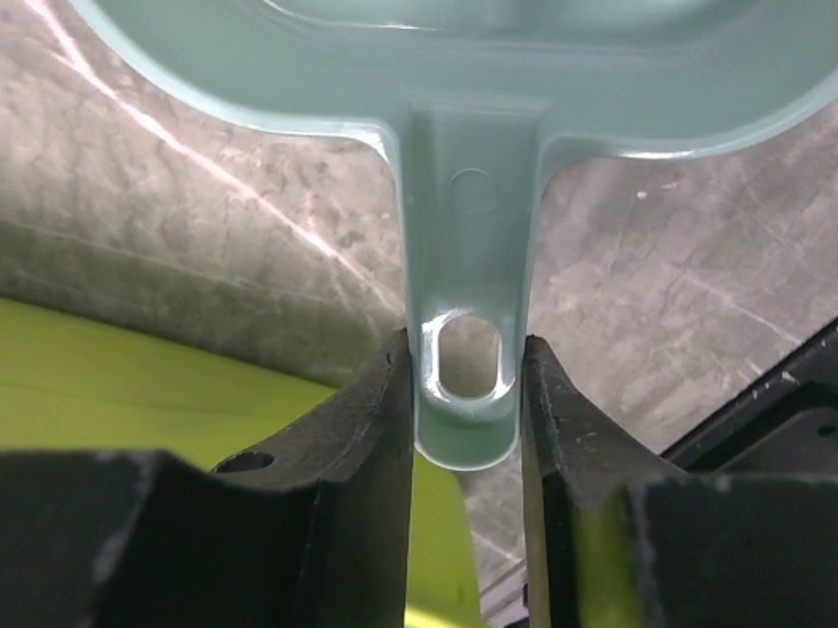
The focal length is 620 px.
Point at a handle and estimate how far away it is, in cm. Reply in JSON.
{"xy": [466, 162], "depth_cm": 10.6}
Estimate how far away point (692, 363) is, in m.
0.212
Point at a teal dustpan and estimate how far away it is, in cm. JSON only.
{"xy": [498, 35], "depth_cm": 13.0}
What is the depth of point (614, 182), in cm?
16.6
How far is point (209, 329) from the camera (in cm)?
20.6
